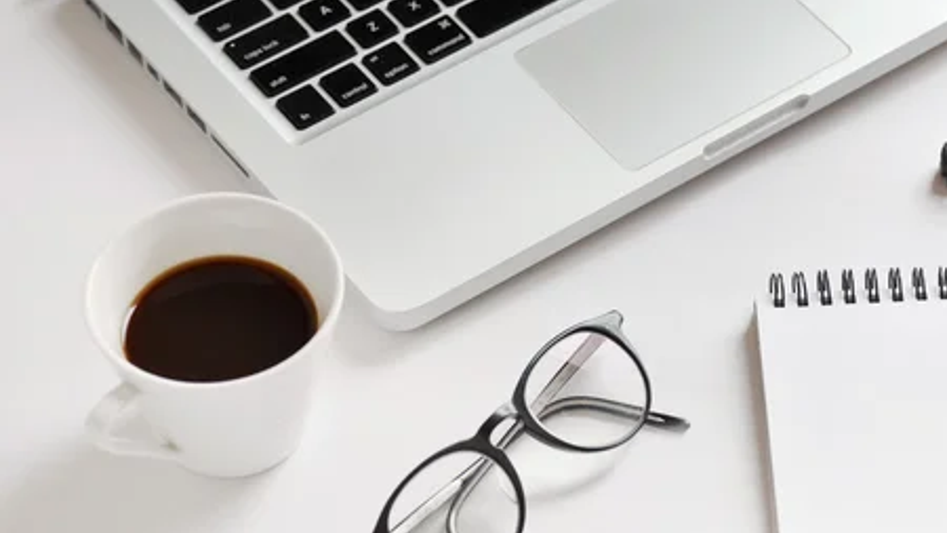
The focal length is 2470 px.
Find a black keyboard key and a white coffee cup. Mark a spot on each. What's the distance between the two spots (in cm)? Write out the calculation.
Black keyboard key: pixel (301, 64), depth ≈ 89.8 cm
White coffee cup: pixel (213, 405), depth ≈ 78.6 cm
Offset across the image ≈ 12.2 cm
Depth offset = 89.8 − 78.6 = 11.2 cm
Straight-line distance = √(offset across the image² + depth offset²) = √(12.2² + 11.2²) = 16.6 cm
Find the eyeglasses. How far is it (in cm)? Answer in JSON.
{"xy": [482, 477], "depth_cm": 84.5}
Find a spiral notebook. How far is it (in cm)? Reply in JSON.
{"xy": [878, 437], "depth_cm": 84.3}
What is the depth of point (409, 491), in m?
0.840
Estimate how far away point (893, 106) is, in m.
0.937
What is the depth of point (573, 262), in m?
0.892
